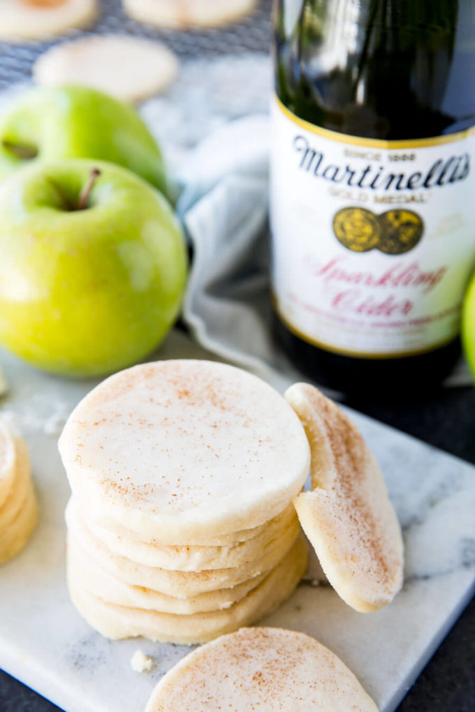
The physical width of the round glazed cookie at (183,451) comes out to 74 millimetres.
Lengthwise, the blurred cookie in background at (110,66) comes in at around 74 millimetres.
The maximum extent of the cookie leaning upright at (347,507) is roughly 73 millimetres.
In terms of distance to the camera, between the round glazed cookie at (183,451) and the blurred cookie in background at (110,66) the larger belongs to the blurred cookie in background.
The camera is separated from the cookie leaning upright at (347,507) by 378 millimetres.
